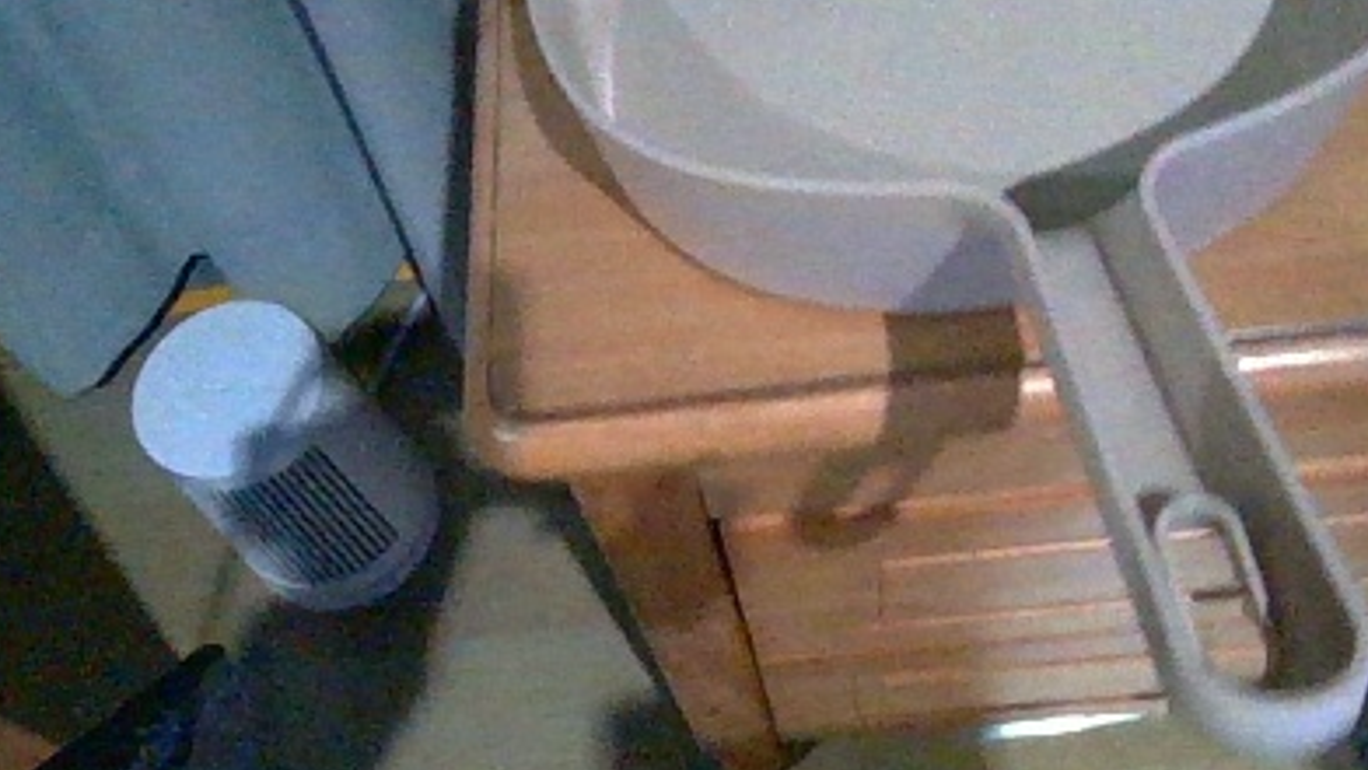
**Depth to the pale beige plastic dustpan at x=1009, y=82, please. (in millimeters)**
372 mm

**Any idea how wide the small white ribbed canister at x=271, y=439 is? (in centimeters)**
10.4 cm

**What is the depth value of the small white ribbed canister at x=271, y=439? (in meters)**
0.726 m

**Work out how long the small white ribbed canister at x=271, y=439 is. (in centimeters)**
20.5 cm

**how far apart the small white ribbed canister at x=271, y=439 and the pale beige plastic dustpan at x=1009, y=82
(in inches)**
18.7 in

